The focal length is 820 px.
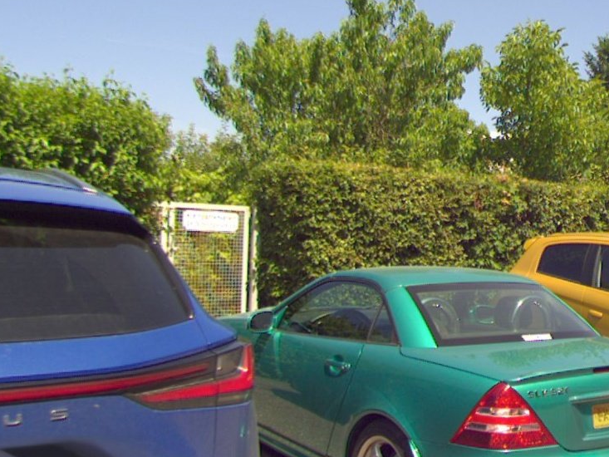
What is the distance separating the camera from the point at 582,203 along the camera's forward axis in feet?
38.4

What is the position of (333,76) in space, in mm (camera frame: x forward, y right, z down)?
(12599, 473, -2181)

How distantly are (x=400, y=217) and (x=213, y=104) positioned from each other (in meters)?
5.29

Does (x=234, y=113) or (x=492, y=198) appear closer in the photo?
(x=492, y=198)

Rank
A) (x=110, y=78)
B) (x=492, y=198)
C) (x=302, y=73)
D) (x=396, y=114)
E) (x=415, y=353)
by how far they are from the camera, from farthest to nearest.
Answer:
(x=396, y=114) → (x=302, y=73) → (x=492, y=198) → (x=110, y=78) → (x=415, y=353)

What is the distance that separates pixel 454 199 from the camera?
1085 centimetres

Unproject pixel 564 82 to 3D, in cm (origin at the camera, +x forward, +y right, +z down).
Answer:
(1198, 389, -213)

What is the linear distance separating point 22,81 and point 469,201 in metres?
5.28

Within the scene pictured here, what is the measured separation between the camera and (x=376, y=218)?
10.0 m

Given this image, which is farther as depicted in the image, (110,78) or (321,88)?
(321,88)

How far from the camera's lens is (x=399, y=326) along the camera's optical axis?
4.14 meters

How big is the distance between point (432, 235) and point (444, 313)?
6.32m

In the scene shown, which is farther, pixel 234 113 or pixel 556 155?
pixel 234 113

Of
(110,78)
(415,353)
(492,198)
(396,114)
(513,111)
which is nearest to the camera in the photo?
(415,353)

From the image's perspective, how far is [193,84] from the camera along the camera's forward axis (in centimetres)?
1420

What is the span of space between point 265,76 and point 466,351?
848 cm

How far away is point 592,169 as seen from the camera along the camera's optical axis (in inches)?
517

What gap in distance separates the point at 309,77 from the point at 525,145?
368cm

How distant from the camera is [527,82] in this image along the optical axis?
12688 millimetres

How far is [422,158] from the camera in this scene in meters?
12.5

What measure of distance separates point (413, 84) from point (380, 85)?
690mm

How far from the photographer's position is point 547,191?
11276 mm

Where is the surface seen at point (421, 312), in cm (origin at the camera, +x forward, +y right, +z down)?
(415, 59, 41)
